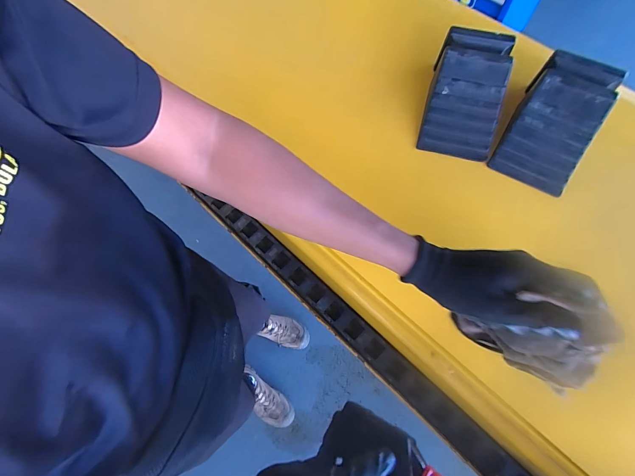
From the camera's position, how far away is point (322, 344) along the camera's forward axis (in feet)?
4.393

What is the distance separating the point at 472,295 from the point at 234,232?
41.9 centimetres

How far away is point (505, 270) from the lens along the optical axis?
11.92 inches

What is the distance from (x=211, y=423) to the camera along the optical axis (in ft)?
1.477

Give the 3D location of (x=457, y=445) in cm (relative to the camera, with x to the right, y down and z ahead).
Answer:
(19.4, 28.7, 45.8)

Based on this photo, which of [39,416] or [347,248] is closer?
[39,416]

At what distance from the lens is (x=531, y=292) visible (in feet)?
0.951

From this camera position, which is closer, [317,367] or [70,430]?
[70,430]

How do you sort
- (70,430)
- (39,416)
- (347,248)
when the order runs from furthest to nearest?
(347,248) > (70,430) > (39,416)

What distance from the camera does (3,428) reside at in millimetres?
195

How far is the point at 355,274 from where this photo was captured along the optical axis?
0.441 meters

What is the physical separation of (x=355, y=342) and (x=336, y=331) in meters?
0.033

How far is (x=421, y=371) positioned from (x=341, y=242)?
266mm

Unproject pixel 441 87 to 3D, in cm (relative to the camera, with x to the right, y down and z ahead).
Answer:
(17.5, -21.4, 46.9)

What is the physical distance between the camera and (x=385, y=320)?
46.4cm

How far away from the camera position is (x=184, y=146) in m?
0.292

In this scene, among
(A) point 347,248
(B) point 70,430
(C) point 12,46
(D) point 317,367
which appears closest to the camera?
(C) point 12,46

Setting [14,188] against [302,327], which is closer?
[14,188]

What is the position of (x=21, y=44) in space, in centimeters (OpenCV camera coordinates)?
(-17.0, -11.1, 19.0)

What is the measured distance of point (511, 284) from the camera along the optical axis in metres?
0.300

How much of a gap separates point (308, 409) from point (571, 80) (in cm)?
127.1

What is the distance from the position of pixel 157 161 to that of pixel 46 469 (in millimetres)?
241

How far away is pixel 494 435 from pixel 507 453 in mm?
31
